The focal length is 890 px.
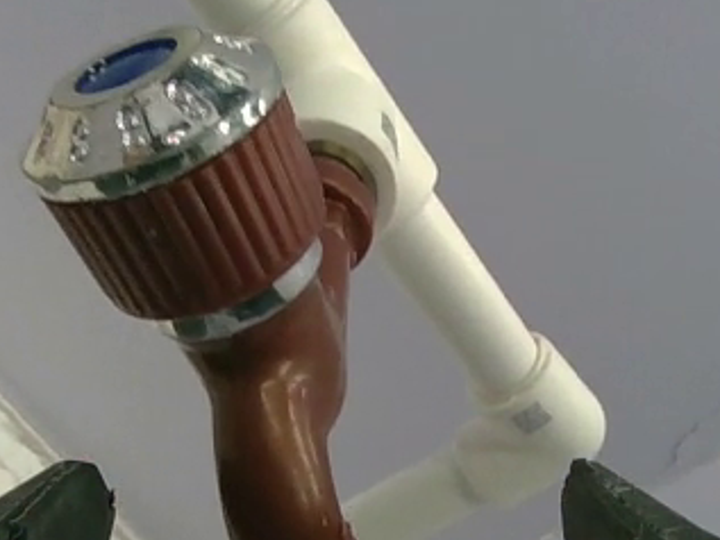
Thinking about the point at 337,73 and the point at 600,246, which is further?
the point at 600,246

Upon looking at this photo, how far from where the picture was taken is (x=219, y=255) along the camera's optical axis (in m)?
0.121

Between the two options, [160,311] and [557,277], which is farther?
[557,277]

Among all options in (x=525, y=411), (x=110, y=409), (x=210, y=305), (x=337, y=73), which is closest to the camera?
(x=210, y=305)

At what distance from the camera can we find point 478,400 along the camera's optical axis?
286 millimetres

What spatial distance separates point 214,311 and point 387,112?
11.2 centimetres

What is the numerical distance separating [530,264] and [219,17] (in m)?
0.430

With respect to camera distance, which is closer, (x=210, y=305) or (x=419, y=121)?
(x=210, y=305)

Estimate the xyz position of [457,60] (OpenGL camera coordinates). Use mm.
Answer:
(60, 128, -565)

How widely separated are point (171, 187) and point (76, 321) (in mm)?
558

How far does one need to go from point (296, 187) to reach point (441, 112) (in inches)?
18.20

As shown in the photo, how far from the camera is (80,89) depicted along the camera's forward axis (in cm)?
12.4

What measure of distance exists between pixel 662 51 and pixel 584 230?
121mm

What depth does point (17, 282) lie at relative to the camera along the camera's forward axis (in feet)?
2.069

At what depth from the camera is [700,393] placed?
646 millimetres

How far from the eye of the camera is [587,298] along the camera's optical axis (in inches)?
24.50

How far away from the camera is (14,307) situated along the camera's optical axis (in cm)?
63.8

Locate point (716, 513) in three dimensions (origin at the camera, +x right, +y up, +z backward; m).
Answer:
(0.255, -0.174, -0.619)

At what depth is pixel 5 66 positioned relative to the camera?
577mm

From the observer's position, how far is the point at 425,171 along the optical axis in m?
0.242

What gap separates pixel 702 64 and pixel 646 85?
0.117 feet

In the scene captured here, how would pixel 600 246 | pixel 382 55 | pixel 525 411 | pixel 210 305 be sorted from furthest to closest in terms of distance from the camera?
1. pixel 600 246
2. pixel 382 55
3. pixel 525 411
4. pixel 210 305

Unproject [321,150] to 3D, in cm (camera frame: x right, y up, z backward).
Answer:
(-0.9, 2.6, -20.2)
